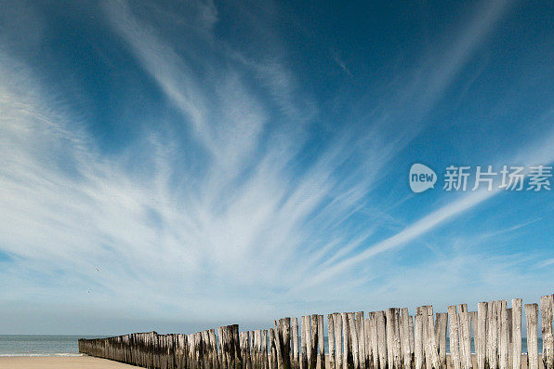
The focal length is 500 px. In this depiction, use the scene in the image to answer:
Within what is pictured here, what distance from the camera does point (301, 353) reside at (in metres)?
9.92

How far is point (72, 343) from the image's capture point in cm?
7216

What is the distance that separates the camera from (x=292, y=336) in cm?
1036

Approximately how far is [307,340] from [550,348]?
456 centimetres

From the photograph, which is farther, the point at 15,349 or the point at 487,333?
the point at 15,349

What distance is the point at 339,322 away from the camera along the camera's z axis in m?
8.81

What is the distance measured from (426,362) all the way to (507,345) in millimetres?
1295

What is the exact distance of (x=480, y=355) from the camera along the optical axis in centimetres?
671

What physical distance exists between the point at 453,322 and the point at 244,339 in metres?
6.87

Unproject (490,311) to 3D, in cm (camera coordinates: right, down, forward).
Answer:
(269, 162, 659)

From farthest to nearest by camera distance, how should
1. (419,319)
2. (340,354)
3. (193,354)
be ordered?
(193,354)
(340,354)
(419,319)

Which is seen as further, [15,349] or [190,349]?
[15,349]

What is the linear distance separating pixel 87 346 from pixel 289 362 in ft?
106

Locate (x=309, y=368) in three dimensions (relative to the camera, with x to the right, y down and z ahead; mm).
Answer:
(597, 3521, 9677)

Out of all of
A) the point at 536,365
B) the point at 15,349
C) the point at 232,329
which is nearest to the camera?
the point at 536,365

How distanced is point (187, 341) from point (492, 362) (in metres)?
11.6

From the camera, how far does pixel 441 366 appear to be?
714 cm

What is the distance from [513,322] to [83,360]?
26.3 m

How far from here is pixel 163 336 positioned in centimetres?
1891

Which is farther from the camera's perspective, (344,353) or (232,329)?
(232,329)

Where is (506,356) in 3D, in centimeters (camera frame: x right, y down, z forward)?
(280, 212, 640)

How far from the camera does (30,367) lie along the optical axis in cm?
1790

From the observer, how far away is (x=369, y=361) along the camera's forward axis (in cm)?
819
